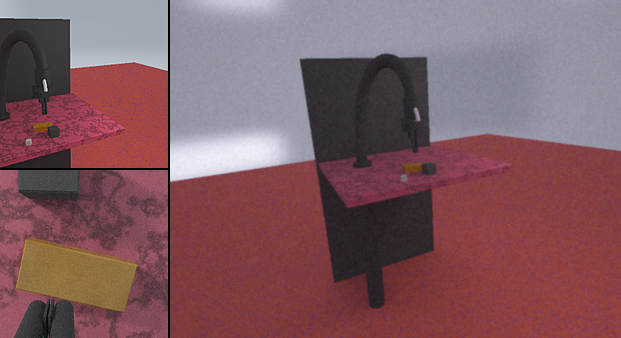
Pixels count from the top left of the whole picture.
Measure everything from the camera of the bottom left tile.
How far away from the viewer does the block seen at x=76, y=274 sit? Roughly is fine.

Roughly 6 in

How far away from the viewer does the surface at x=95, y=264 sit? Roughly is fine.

Roughly 6 in

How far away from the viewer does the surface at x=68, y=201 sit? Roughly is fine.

Roughly 7 in

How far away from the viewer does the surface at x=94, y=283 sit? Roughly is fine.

Roughly 6 in

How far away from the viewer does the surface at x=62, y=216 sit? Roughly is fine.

Roughly 7 in

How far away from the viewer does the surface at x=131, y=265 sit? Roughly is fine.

Roughly 6 in

